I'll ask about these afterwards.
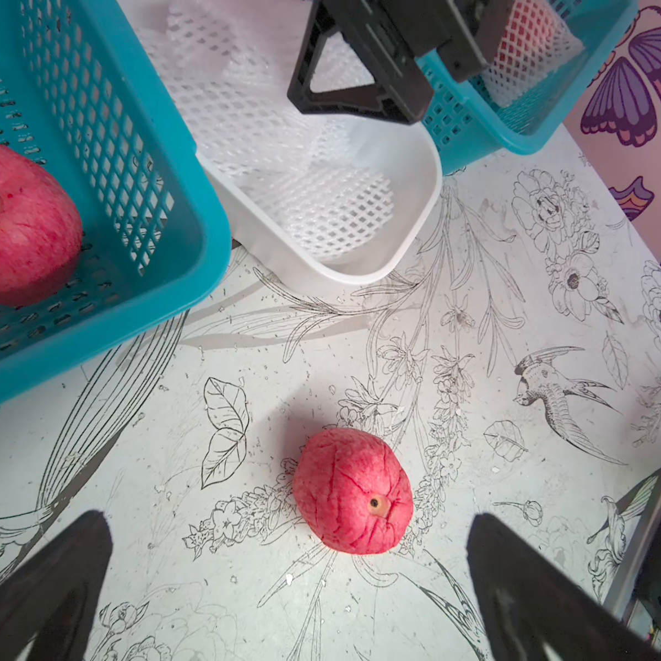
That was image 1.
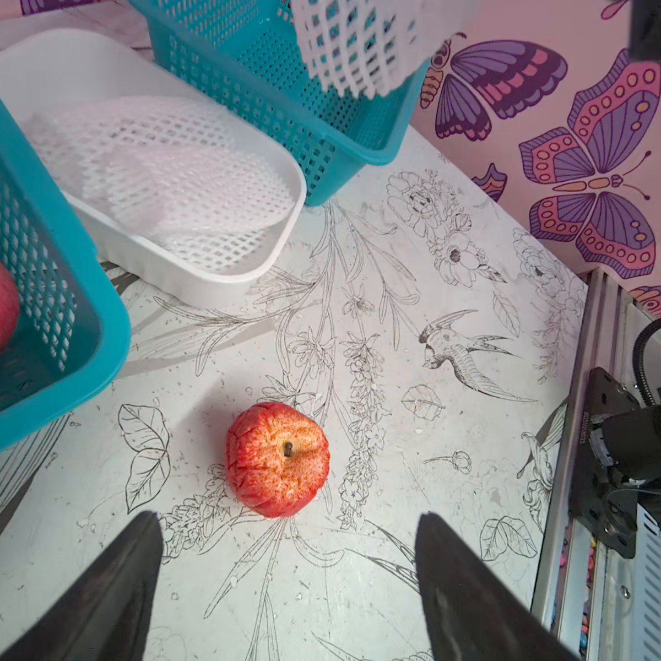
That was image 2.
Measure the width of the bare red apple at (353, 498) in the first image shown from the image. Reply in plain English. About 7.3 centimeters across.
